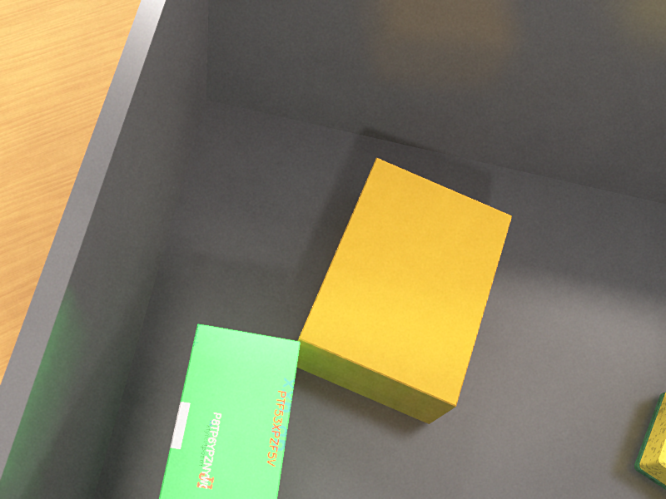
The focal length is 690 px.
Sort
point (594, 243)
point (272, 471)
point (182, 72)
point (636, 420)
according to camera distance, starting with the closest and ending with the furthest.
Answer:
point (272, 471) → point (182, 72) → point (636, 420) → point (594, 243)

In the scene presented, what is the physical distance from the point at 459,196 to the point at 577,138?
0.406ft

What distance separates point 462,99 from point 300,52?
0.429ft

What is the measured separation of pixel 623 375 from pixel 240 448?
32.1cm

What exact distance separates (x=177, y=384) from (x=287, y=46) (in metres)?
0.259

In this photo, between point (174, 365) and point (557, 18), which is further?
point (174, 365)

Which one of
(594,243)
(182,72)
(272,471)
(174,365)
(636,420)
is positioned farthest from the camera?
(594,243)

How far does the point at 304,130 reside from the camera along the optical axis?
58.8 cm

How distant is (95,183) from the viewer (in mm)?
294

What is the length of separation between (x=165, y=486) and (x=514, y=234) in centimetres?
35.0

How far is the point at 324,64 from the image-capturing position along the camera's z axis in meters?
0.525

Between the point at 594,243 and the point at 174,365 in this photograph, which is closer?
the point at 174,365

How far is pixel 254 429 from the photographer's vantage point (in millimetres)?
399

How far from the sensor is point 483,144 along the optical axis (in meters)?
0.585

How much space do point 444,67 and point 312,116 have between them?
0.126 meters

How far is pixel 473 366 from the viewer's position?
1.720ft

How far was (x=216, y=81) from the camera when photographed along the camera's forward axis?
1.841 feet

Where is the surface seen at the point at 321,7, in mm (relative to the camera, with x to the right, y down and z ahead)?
(-8, -167, 474)

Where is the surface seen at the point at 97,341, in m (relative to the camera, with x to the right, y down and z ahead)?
(-0.120, 0.047, 0.352)

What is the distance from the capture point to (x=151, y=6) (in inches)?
13.38

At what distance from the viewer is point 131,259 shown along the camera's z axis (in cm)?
39.8

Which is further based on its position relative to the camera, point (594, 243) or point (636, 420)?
point (594, 243)

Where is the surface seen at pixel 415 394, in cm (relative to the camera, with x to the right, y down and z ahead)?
(5.4, 9.6, 45.6)
